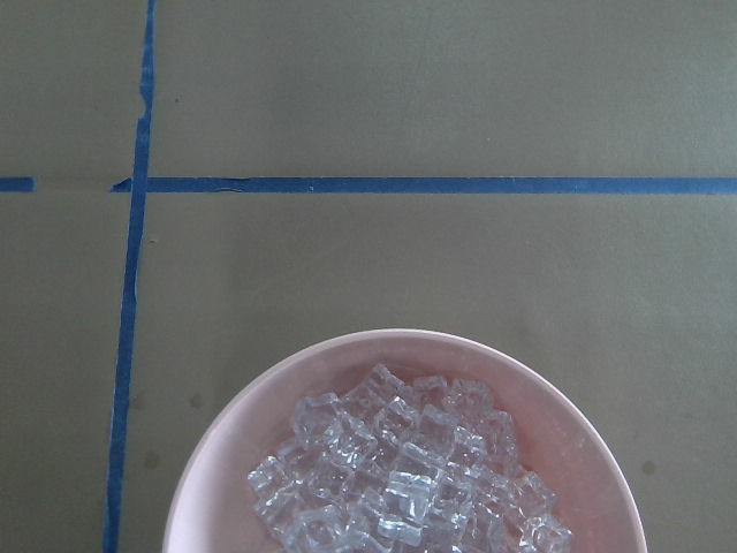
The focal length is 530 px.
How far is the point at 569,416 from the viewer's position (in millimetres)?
229

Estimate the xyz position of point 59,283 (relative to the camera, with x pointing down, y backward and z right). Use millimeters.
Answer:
(6, -346, -202)

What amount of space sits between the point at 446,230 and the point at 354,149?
0.263 feet

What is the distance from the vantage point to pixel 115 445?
0.332m

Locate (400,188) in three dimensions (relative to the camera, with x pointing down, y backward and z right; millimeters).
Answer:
(-56, -342, 19)

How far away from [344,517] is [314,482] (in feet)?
0.078

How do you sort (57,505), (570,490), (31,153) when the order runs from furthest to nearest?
1. (31,153)
2. (57,505)
3. (570,490)

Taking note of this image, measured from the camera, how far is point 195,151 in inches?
13.86

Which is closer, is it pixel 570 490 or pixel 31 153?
pixel 570 490

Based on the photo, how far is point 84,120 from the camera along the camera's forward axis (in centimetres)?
35.9

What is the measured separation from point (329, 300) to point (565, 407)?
0.524 ft

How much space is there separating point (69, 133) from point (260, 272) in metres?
0.164

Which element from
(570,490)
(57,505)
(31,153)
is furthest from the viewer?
(31,153)

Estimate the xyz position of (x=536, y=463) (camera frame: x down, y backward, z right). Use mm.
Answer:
(100, -282, 88)

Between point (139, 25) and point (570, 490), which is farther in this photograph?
point (139, 25)

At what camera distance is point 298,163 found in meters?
0.348

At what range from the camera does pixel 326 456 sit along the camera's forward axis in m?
0.284

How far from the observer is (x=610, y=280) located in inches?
12.94

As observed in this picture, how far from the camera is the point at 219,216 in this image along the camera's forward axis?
0.346m

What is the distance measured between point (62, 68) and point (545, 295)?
357mm

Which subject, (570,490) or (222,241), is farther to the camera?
(222,241)

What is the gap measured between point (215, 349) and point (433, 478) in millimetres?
155

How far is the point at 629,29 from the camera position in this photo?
1.139 ft
